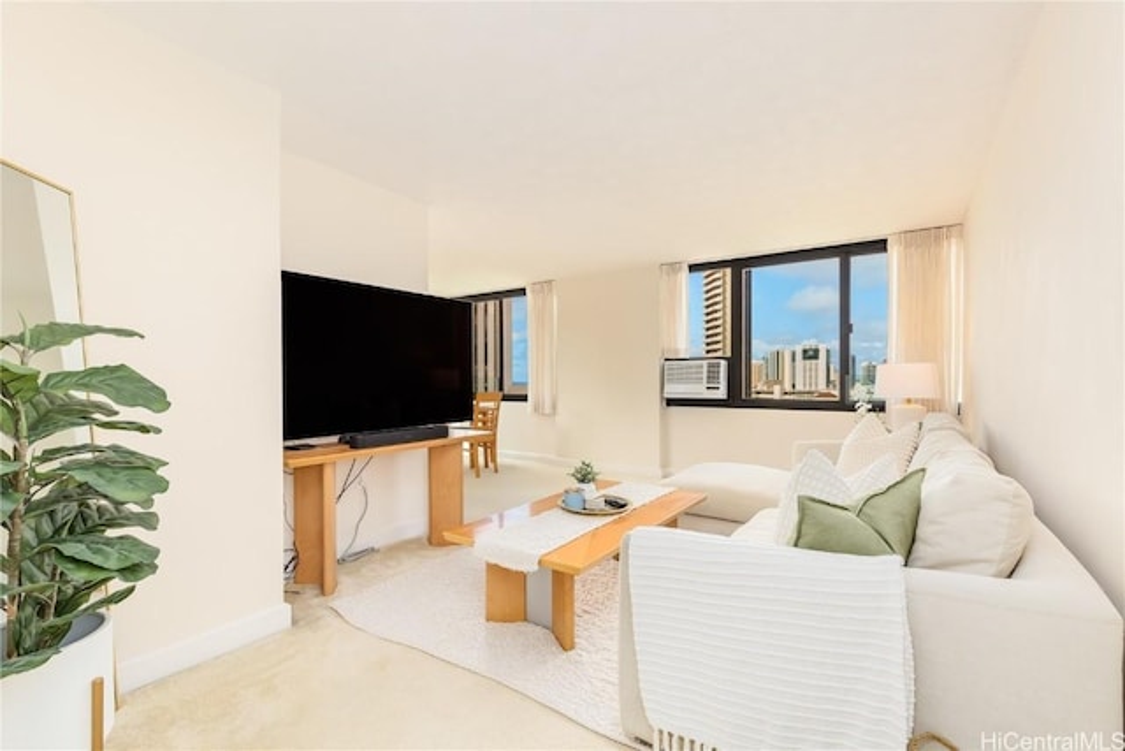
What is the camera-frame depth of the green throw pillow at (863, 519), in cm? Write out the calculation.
Edge pixels: (796, 515), (919, 515)
Physical size parallel to the image plane ≈ 31.9 cm
Size in pixels = 919 - 796 = 123 px
Focal length ≈ 540 px
Depth = focal length × physical size / size in pixels = 540 × 31.9 / 123 = 140.0 cm
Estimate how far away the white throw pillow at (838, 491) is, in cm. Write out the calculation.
Edge pixels: (775, 536), (898, 459)
Physical size parallel to the image plane ≈ 43.6 cm
Size in pixels = √((898 - 775)² + (536 - 459)²) = 145 px
Depth = focal length × physical size / size in pixels = 540 × 43.6 / 145 = 162.4 cm
